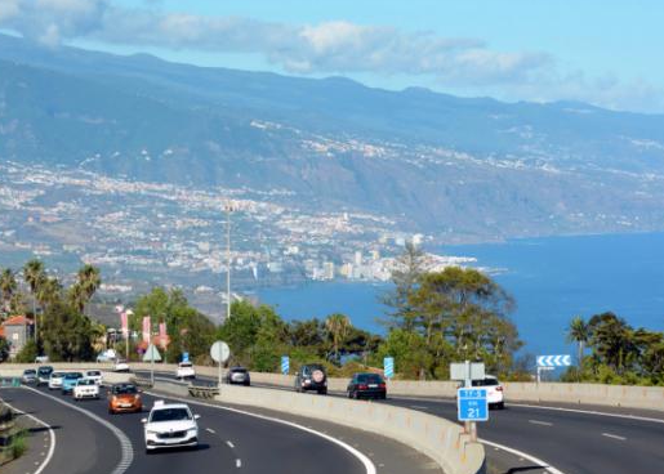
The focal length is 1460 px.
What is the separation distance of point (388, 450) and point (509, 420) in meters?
10.0

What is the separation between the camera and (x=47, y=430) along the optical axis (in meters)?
51.0

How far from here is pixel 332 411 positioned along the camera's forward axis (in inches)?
1855

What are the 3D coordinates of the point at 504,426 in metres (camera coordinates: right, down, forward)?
(4.88, 5.37, 41.29)

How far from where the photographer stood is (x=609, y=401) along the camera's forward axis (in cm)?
5122

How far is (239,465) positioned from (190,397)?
3738cm

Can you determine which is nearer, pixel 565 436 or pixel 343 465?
pixel 343 465

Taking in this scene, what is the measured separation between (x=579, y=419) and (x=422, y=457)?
13.0 m

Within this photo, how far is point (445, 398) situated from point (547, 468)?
32.8 m

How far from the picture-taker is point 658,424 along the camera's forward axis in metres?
40.3

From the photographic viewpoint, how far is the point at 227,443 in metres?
39.4

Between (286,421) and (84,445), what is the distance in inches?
300

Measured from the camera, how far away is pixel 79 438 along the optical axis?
46.1m

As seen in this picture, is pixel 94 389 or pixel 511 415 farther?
pixel 94 389

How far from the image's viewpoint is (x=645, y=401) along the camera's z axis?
1911 inches

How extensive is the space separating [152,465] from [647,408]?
65.4 feet

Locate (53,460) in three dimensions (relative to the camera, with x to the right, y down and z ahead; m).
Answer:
(-7.33, 5.89, 38.45)

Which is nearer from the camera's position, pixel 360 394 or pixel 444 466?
pixel 444 466

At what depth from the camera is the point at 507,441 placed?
36.3 m

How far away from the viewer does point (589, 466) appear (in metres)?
29.4

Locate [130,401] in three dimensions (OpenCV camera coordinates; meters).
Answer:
(-8.02, 6.55, 58.20)

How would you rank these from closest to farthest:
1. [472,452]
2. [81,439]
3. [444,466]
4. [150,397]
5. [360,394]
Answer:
[472,452] < [444,466] < [81,439] < [360,394] < [150,397]

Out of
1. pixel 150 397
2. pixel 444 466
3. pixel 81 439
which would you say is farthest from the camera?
pixel 150 397
